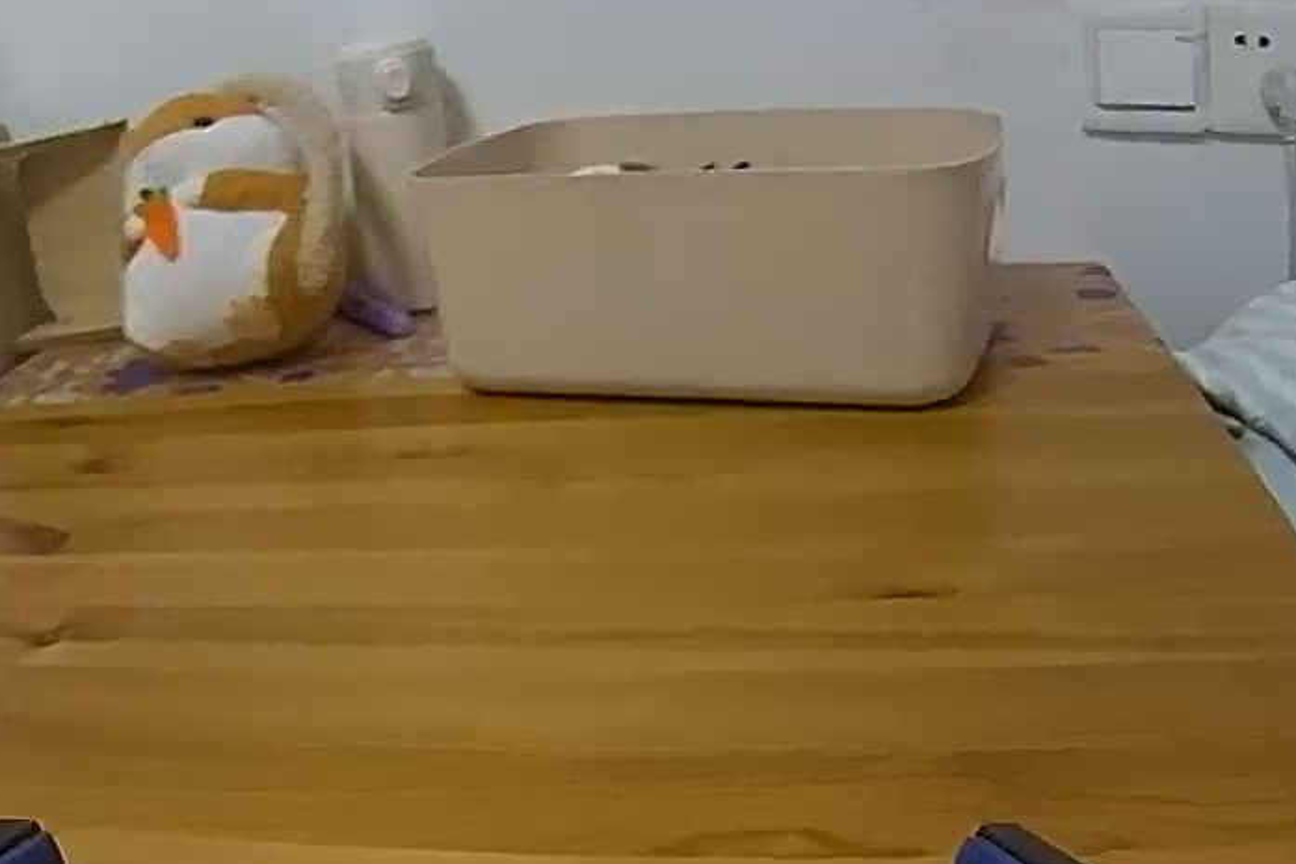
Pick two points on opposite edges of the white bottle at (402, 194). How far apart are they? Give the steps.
True span ~ 17.7 cm
Edges: (389, 42), (413, 310)
Apparent span = sqrt((413 - 389)**2 + (310 - 42)**2) = 269 px
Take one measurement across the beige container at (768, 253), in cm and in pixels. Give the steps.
True span ~ 27.7 cm
Edges: (432, 257), (990, 257)
Apparent span = 990 - 432 = 558 px
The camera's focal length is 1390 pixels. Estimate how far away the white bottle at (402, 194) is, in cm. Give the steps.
Distance from the camera = focal length * true span / apparent span = 1390 * 17.7 / 269 = 91.5 cm
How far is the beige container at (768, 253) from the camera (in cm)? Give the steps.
Distance from the camera = focal length * true span / apparent span = 1390 * 27.7 / 558 = 69.0 cm
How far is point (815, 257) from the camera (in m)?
0.623
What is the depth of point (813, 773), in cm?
38.6
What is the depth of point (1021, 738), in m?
0.386
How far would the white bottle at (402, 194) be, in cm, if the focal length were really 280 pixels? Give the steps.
Distance from the camera = focal length * true span / apparent span = 280 * 17.7 / 269 = 18.4 cm
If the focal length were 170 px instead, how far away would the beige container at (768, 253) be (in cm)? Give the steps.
Distance from the camera = focal length * true span / apparent span = 170 * 27.7 / 558 = 8.4 cm
